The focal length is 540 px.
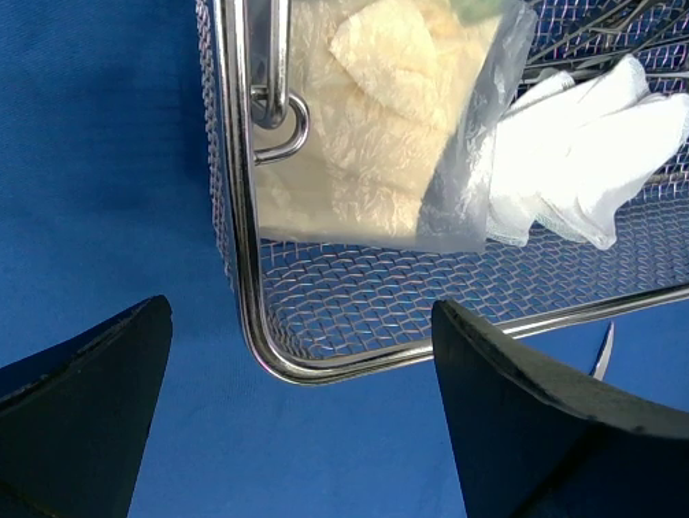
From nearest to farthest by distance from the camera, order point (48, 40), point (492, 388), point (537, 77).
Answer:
point (492, 388) → point (48, 40) → point (537, 77)

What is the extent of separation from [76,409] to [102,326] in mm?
28

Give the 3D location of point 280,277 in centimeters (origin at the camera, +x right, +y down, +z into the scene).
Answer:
(-2.3, 0.6, 19.2)

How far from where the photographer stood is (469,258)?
0.22 meters

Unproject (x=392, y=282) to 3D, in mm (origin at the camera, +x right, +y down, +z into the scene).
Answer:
(17, 9, 197)

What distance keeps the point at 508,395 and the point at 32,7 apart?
154mm

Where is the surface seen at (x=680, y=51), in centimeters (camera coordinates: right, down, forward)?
(14.5, -9.0, 23.6)

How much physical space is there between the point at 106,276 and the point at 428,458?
0.21m

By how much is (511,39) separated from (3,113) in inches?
6.36

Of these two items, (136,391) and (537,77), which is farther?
(537,77)

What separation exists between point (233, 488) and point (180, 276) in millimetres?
125

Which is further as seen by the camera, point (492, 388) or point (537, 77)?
point (537, 77)

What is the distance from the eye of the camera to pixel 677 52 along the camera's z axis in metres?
0.23

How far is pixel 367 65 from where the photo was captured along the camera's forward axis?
0.15 meters

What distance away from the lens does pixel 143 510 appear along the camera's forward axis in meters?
0.25

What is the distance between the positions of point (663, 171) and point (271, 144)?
0.23 meters

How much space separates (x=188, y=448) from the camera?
24.0cm

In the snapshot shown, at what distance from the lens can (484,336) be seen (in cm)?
11.4

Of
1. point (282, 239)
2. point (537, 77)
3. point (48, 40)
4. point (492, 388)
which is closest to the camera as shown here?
point (492, 388)

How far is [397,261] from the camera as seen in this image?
0.21 metres

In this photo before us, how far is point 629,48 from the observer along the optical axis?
218 mm

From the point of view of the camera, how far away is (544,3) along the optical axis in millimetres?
197
